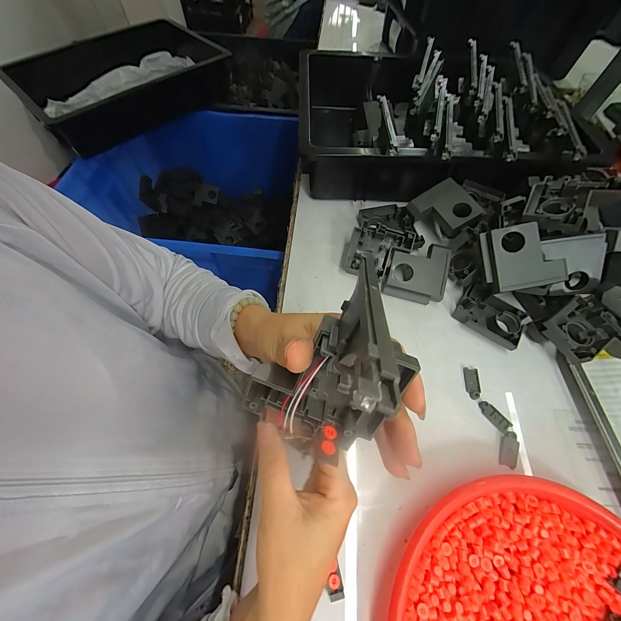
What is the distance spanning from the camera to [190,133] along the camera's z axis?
826mm

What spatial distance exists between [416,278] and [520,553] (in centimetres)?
28.1

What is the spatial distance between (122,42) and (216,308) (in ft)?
3.630

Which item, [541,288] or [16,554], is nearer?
[16,554]

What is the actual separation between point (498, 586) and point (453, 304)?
281 millimetres

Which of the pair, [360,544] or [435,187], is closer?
[360,544]

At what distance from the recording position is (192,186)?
91.0 cm

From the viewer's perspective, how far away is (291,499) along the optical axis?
0.552 ft

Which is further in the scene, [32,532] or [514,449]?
[514,449]

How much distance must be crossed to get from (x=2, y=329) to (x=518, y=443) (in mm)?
427

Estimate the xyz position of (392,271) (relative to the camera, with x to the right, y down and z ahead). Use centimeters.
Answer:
(10.9, -5.2, 36.4)

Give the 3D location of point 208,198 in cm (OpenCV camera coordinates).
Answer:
(-34.4, -38.0, 92.9)

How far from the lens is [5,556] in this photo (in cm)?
12.7

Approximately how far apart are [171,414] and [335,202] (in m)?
0.387

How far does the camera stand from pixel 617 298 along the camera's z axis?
31.0 centimetres

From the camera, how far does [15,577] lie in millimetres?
126

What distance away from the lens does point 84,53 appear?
78.9cm

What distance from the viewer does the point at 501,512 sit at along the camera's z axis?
9.58 inches

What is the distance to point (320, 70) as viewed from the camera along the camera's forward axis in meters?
0.624

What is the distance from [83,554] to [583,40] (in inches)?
46.38

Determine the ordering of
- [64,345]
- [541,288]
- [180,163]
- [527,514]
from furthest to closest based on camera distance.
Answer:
[180,163] → [541,288] → [527,514] → [64,345]

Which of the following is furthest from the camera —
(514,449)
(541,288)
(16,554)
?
(541,288)

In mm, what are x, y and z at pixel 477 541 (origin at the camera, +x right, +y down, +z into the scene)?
(145, 200, 237)
